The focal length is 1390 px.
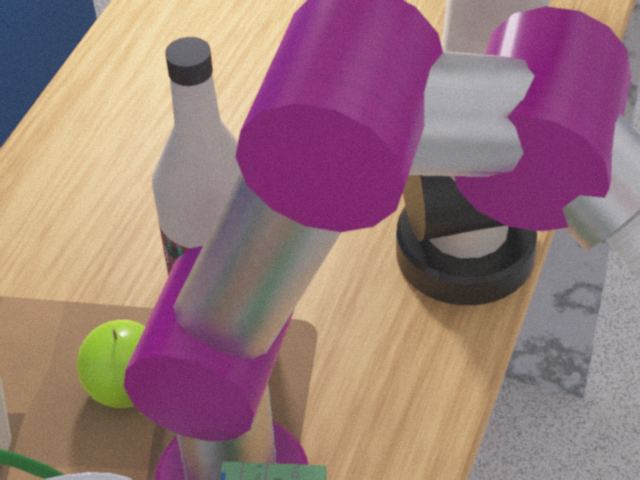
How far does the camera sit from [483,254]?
1.13 m

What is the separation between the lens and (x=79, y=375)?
1.06 meters

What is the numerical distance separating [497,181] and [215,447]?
0.935 feet

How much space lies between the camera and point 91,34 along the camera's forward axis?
1.39m

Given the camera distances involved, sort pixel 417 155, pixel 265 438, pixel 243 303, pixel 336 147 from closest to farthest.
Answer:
pixel 336 147, pixel 417 155, pixel 243 303, pixel 265 438

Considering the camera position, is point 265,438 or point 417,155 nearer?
point 417,155

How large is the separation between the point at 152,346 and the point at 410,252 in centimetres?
34.8

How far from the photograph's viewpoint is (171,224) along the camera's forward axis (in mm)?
980

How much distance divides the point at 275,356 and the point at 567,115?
0.26 m

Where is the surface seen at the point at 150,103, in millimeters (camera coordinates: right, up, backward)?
(-161, 130, -1320)

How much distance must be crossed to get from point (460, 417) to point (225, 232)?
0.36m

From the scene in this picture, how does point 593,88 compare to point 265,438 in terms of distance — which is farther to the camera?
point 265,438

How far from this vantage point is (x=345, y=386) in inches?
42.84

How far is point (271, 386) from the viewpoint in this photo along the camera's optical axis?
109.0 centimetres

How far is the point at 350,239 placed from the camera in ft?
3.91

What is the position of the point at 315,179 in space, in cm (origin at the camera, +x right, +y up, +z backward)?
(-0.2, 3.0, -67.8)

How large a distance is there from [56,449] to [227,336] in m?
0.30

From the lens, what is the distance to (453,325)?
1.12m

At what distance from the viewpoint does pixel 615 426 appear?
6.716 feet

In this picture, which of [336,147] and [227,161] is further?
[227,161]

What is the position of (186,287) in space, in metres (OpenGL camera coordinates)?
(-0.080, -0.028, -0.832)

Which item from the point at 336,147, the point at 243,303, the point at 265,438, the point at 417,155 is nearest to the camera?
the point at 336,147

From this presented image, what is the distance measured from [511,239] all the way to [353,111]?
51.8 centimetres
